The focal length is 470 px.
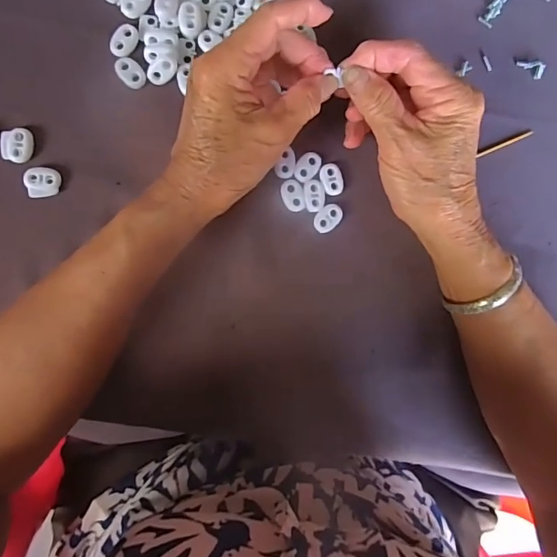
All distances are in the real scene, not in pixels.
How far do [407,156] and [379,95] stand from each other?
4.0 cm

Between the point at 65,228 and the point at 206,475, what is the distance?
204 mm

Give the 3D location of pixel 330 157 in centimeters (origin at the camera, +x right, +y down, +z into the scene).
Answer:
(3.7, -8.6, 32.1)

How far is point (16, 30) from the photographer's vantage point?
0.943ft

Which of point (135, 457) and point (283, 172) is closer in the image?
point (283, 172)

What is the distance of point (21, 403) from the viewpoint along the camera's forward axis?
10.16 inches

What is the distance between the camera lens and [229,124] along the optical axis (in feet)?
0.807

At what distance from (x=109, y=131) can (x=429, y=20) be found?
0.246 m

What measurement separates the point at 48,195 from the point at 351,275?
0.212 m

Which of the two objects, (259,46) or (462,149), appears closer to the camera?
(259,46)

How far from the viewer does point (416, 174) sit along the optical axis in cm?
27.0

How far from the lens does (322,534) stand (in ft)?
0.819

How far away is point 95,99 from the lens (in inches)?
11.73

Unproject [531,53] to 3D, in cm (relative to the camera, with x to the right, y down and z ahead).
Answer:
(19.4, -17.3, 34.3)

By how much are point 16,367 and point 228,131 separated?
171mm

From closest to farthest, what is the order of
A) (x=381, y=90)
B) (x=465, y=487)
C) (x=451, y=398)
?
1. (x=381, y=90)
2. (x=451, y=398)
3. (x=465, y=487)

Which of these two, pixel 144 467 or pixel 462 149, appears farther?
pixel 144 467

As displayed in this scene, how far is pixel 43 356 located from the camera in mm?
258

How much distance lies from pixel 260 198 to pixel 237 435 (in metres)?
0.177

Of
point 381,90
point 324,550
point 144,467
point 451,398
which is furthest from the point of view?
point 144,467

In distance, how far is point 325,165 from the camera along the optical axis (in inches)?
12.68

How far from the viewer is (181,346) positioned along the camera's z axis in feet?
1.080

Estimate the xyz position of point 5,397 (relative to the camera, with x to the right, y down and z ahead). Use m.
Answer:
(-0.145, 0.061, 0.256)
